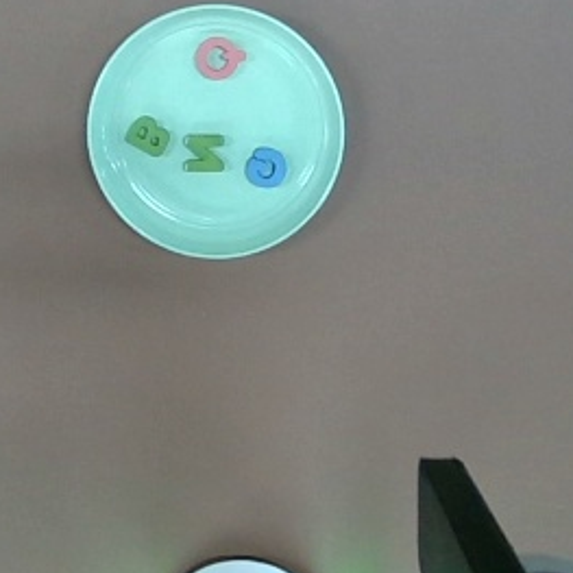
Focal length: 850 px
Hey, how wide's the mint green plate seen at 216,123? Roughly is fine.
197 millimeters
